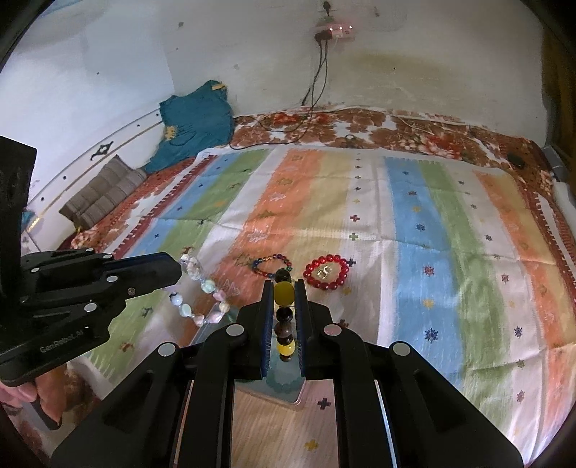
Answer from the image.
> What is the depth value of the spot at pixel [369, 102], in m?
~0.812 m
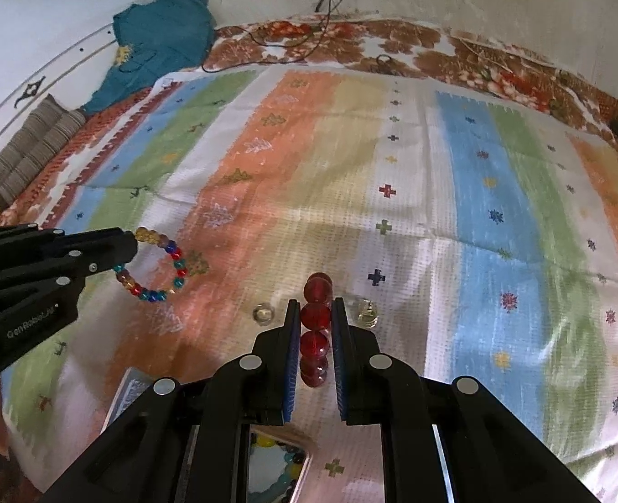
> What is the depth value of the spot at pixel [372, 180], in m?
~0.325 m
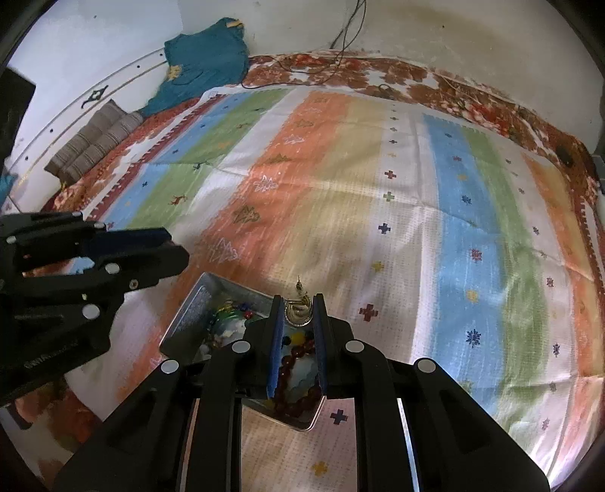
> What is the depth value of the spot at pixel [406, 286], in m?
~0.244 m
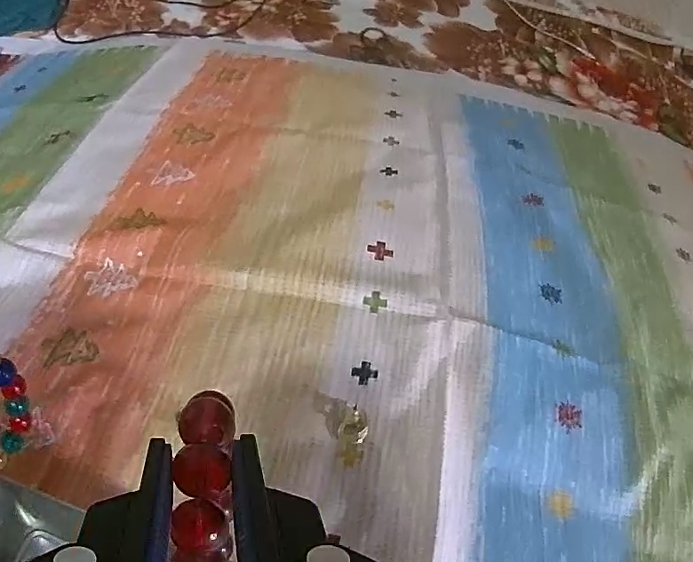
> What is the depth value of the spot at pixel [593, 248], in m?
~0.471 m
